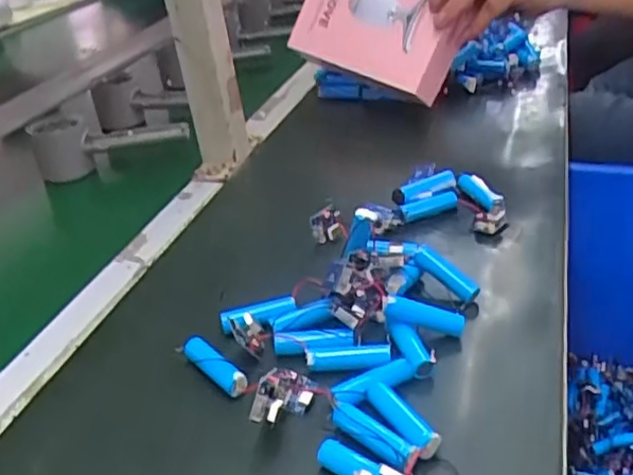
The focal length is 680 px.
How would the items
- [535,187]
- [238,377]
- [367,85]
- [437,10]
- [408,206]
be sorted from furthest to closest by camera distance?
1. [535,187]
2. [367,85]
3. [437,10]
4. [408,206]
5. [238,377]

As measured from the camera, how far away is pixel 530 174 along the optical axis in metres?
0.80

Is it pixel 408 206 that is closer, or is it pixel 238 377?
pixel 238 377

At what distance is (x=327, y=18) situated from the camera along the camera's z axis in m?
0.74

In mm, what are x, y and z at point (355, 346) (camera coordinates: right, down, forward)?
(24, 66, 413)

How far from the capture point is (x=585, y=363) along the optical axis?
0.92m

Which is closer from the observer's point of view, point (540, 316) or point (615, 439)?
point (540, 316)

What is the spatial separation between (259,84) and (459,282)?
0.65 m

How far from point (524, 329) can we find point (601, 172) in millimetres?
457

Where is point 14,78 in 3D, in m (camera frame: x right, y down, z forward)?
(-0.667, -0.350, 1.502)

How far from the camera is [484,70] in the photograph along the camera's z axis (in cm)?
78.2

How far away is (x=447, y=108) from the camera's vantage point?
2.525 feet

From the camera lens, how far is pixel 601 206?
2.734 ft

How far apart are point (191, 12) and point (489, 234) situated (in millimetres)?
315

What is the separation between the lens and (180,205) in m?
0.60

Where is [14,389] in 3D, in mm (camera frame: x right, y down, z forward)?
(-187, 94, 421)

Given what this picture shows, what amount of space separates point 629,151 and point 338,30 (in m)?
0.43

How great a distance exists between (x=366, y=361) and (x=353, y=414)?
0.146ft

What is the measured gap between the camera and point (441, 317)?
16.59 inches

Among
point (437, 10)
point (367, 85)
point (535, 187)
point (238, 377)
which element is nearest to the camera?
point (238, 377)

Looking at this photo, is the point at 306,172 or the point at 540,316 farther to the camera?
the point at 306,172

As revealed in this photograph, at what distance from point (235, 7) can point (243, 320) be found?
74.8 centimetres

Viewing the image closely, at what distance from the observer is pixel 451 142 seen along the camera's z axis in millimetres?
825
